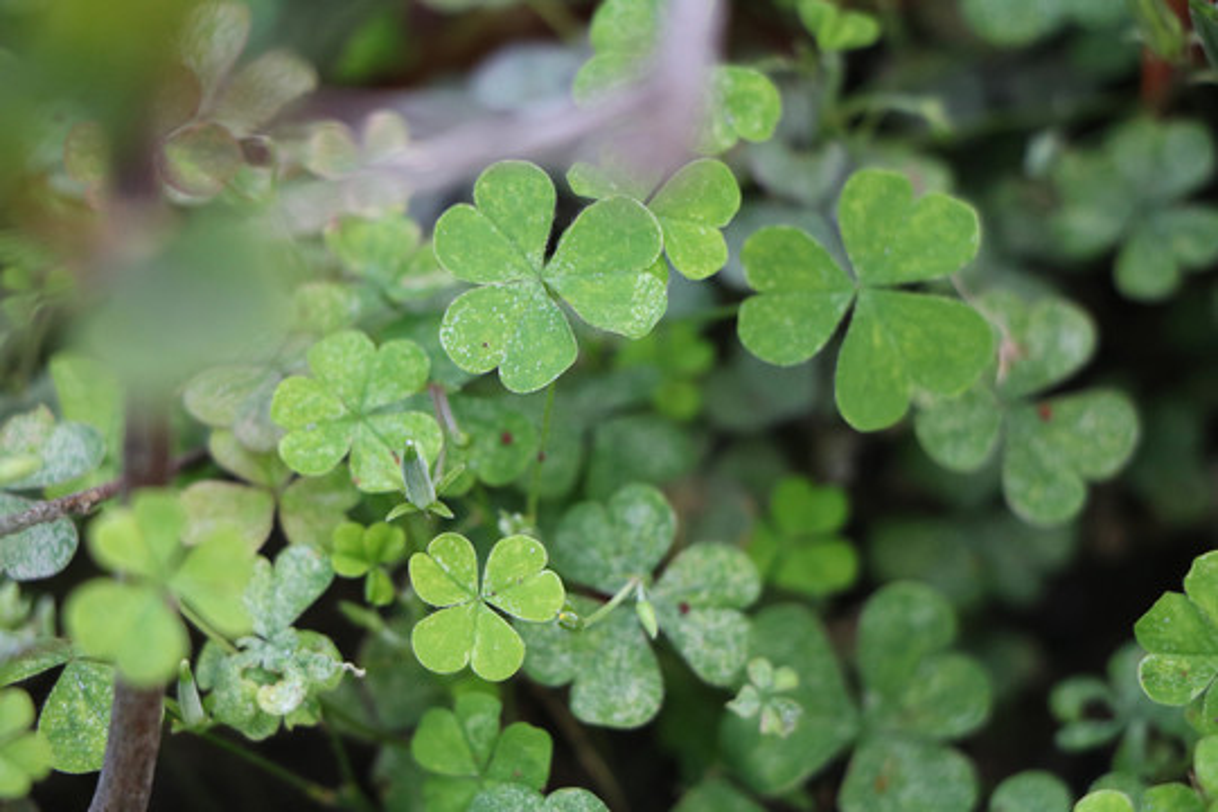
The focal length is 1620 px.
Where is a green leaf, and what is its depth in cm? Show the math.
Pixel: (528, 280)
Edge pixels: (449, 307), (659, 251)
Span in pixels = √((659 - 449)² + (307 - 251)²) = 217 px
Real span ≈ 2.0 cm
Depth = focal length × real span / span in pixels = 1620 × 2.0 / 217 = 14.9 cm
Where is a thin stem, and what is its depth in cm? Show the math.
Pixel: (540, 456)
Edge pixels: (531, 524), (553, 382)
Span in pixels = √((553 - 531)² + (524 - 382)²) = 144 px
Real span ≈ 1.4 cm
Depth = focal length × real span / span in pixels = 1620 × 1.4 / 144 = 15.8 cm
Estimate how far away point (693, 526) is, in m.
0.190
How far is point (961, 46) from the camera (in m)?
0.218
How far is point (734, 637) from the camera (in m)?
0.158
